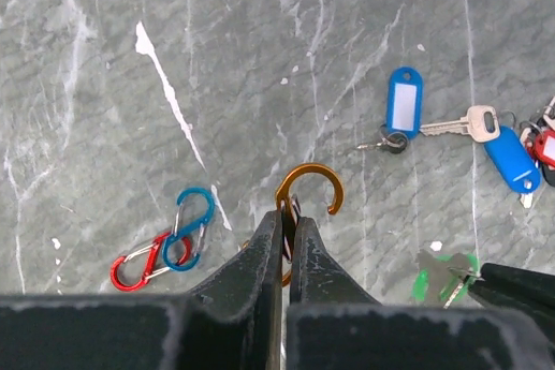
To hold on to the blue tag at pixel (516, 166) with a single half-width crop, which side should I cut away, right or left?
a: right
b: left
b
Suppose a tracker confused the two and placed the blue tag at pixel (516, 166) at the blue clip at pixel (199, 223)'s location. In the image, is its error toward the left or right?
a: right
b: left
b
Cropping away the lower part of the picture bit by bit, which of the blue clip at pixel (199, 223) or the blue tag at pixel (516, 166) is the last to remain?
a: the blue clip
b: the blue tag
b
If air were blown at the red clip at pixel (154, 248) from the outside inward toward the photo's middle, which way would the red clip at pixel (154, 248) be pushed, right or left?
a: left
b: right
b
